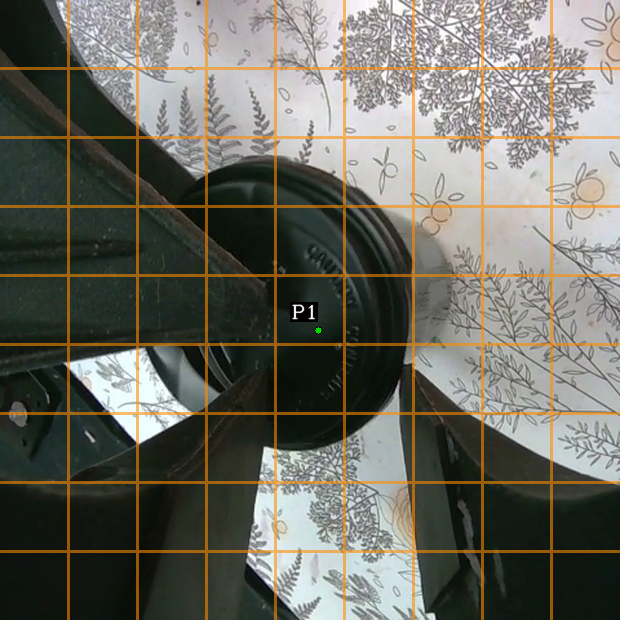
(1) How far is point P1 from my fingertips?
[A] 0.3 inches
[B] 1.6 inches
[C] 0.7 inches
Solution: C
